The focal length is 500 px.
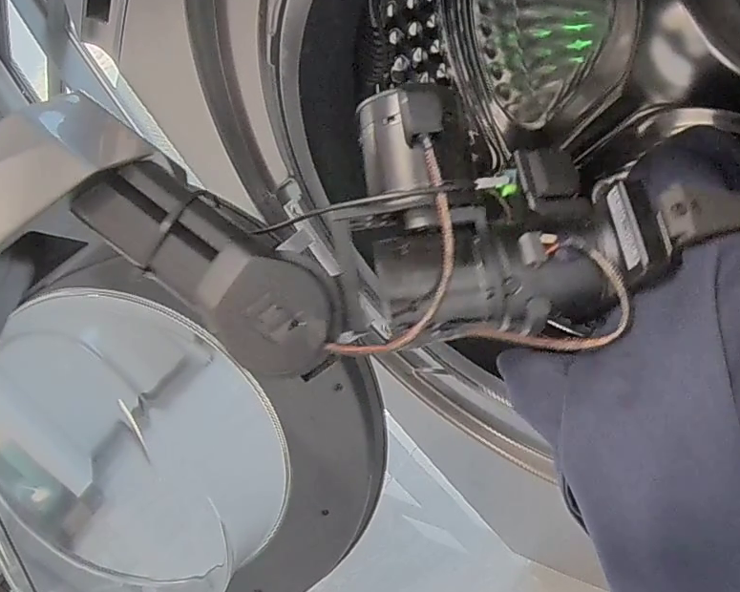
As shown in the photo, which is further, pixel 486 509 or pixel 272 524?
pixel 486 509

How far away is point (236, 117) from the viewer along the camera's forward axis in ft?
1.147

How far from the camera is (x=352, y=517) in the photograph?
0.414 meters

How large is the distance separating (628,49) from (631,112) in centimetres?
6.1

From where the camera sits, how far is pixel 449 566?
0.680 meters

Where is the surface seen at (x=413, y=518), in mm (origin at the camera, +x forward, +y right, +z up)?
(838, 68, -397)

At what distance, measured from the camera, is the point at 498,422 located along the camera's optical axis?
0.377 metres

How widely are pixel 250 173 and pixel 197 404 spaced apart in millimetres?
176

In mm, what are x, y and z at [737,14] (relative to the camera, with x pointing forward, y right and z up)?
(291, 260, 231)

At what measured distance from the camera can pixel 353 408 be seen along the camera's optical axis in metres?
0.386

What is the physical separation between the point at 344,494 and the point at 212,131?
1.010 feet

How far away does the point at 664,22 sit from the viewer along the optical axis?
13.25 inches

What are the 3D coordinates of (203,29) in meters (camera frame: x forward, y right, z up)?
(0.300, -0.108, 0.166)

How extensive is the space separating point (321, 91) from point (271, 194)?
0.125m

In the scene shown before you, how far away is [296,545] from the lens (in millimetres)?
421

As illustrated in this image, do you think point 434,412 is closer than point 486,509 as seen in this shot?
Yes

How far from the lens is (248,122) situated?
0.344 metres

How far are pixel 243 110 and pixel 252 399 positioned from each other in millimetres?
206

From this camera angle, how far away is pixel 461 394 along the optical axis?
390 millimetres

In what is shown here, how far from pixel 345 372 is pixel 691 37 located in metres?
0.385
